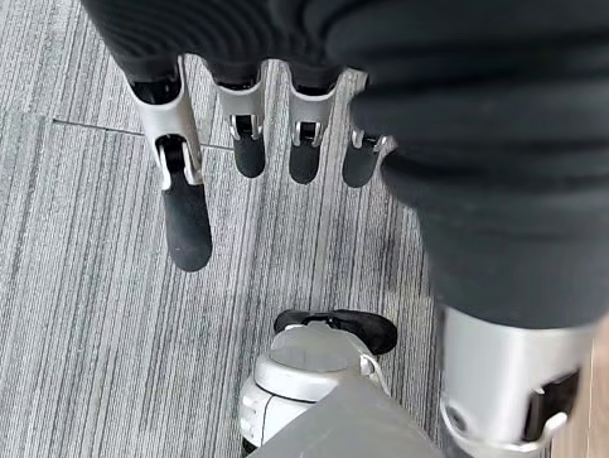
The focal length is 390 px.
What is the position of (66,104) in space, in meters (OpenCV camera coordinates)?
(-0.365, -0.190, 0.606)

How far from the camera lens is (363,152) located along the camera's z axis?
167mm

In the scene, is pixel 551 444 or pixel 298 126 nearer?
pixel 298 126

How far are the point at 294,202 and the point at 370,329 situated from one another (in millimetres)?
227

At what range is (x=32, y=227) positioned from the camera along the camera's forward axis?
0.563 m

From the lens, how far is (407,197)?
6.3 cm

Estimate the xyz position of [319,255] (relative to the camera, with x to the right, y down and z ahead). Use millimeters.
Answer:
(23, 42, 612)

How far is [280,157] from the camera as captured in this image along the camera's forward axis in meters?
0.636

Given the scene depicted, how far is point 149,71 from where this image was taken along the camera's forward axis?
10.0cm

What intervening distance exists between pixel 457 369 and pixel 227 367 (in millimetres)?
539

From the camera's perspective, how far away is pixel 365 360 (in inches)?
12.23

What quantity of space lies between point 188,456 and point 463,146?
61.0 centimetres

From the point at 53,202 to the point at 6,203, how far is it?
6.7cm

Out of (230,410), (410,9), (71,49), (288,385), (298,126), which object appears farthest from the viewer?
(71,49)

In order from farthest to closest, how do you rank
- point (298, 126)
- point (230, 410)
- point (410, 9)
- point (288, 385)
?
point (230, 410) > point (288, 385) > point (298, 126) > point (410, 9)

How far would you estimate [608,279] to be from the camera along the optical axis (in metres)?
0.056

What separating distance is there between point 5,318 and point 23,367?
7.5 centimetres

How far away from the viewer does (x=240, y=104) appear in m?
0.171

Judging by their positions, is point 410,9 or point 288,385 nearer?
point 410,9

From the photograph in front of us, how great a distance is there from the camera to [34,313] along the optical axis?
0.539 m

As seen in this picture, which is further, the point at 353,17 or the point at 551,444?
the point at 551,444

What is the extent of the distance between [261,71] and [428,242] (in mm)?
115

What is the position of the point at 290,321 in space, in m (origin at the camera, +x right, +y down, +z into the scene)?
(-0.020, 0.137, 0.576)
